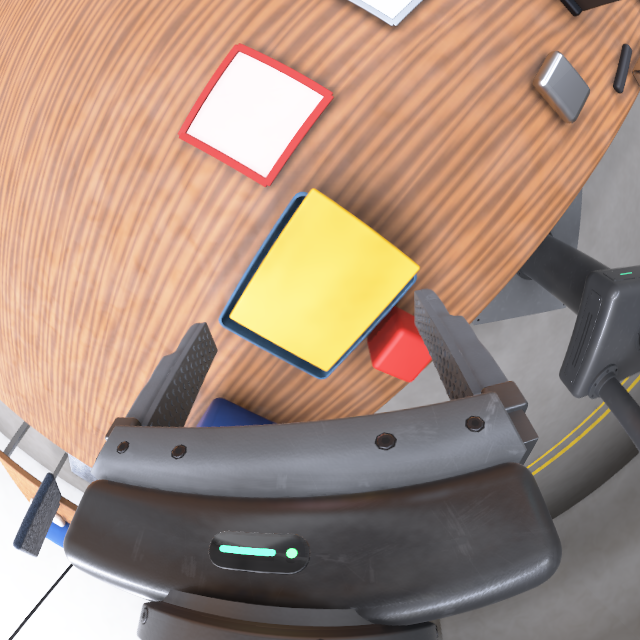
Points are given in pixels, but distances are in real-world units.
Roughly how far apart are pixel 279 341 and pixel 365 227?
0.402ft

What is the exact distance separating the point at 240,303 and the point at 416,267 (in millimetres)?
146

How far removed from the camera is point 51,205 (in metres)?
0.22

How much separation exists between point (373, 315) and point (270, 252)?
0.325ft

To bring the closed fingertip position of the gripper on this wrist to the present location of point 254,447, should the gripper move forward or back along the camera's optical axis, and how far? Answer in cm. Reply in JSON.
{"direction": "back", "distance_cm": 9.1}

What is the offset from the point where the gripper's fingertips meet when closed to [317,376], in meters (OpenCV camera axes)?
(0.003, 0.055, 0.135)

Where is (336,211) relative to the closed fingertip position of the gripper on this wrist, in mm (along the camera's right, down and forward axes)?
(18, -79, 49)

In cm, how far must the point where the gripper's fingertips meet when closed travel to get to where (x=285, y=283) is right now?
8.6

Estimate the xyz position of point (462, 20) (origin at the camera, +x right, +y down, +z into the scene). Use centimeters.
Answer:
(12.5, -26.3, 14.2)

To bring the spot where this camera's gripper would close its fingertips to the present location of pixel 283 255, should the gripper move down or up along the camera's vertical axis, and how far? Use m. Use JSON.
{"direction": "up", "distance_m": 0.050}

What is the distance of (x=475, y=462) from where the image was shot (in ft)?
0.16

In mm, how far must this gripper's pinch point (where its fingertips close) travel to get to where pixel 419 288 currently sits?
165

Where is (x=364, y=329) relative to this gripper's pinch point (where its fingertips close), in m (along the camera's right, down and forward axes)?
(0.044, 0.007, 0.099)

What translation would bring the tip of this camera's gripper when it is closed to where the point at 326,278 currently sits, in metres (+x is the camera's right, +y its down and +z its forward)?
(0.011, -0.034, 0.075)

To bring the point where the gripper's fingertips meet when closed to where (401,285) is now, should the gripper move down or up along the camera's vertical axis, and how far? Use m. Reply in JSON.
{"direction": "up", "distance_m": 0.029}

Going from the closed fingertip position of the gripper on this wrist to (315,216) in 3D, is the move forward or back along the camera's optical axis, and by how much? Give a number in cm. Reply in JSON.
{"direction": "forward", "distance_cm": 5.1}

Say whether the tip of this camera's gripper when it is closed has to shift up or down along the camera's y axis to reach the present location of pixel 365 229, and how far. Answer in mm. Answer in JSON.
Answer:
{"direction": "up", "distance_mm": 68}

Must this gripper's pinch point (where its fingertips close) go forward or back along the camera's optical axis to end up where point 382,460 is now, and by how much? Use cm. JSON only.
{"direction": "back", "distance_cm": 9.9}

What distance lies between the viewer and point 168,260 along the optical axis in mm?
264

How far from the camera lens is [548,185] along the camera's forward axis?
216mm
